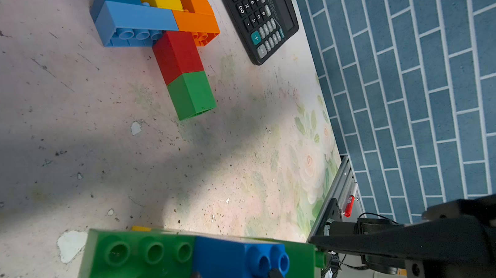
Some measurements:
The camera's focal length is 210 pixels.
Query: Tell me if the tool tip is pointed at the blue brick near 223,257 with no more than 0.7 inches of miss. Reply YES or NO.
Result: YES
